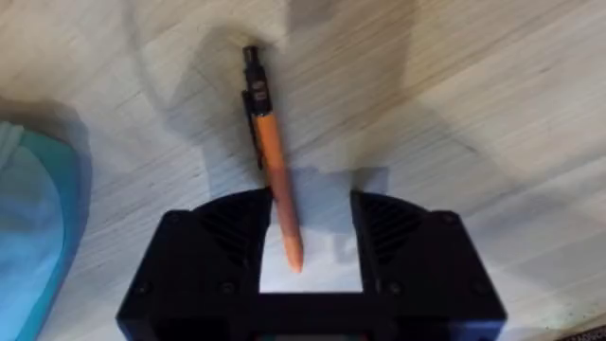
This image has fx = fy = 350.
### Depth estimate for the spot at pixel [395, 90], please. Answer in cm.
17.8 cm

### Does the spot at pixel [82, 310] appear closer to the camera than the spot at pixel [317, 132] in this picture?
no

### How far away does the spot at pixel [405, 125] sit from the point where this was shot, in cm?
18.7 cm

